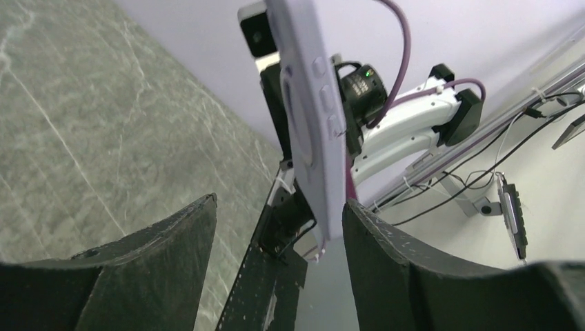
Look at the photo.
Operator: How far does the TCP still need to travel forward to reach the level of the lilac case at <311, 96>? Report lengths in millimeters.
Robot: 20 mm
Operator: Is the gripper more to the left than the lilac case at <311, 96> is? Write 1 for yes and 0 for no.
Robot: 1
